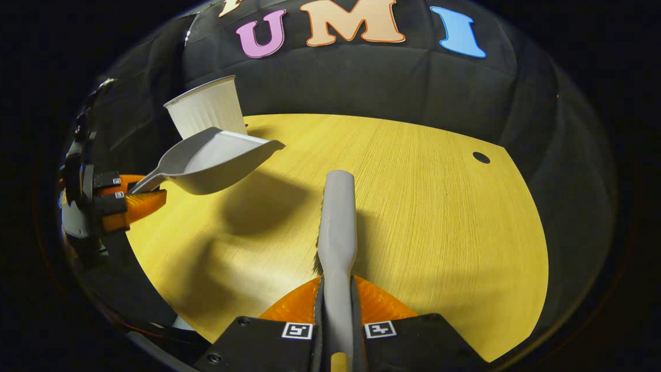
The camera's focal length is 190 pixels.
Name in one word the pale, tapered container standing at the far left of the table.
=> Cup
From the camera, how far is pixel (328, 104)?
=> 54.7 centimetres
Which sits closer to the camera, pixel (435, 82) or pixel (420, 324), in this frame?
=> pixel (420, 324)
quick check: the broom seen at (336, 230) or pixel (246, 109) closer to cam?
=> the broom seen at (336, 230)
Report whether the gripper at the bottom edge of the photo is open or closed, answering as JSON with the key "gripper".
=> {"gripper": "closed"}
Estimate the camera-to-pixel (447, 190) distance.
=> 27.0 centimetres
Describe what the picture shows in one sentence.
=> A fisheye view from a gripper with orange fingers holding a grey brush over a yellowish wooden table, while another gripper at the left holds a grey dustpan near a white cup-shaped container, with colourful letters on a dark backdrop behind.
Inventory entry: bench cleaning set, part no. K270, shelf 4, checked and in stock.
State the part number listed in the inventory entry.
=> Part no. K270
